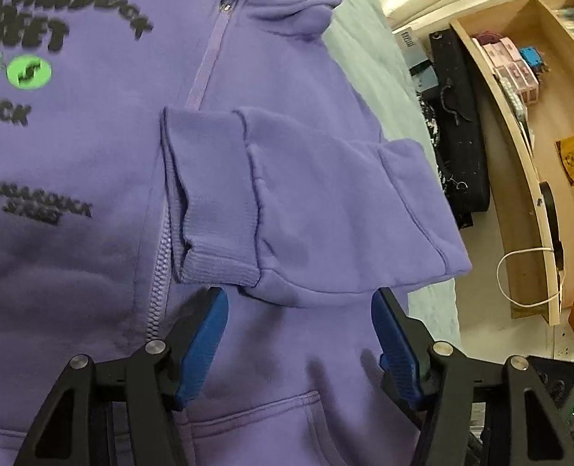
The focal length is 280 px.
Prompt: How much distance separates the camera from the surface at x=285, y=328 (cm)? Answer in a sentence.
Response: The surface at x=285, y=328 has a depth from the camera of 16.0 centimetres.

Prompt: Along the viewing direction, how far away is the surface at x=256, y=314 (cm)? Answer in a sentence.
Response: The estimated depth of the surface at x=256, y=314 from the camera is 14.8 centimetres.

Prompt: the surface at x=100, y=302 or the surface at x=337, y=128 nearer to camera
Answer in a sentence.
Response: Depth-wise, of the surface at x=100, y=302 and the surface at x=337, y=128, the nearer is the surface at x=100, y=302.

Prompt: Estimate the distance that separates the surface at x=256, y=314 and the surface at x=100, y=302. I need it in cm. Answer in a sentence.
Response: Between the surface at x=256, y=314 and the surface at x=100, y=302, the distance is 8.3 centimetres.

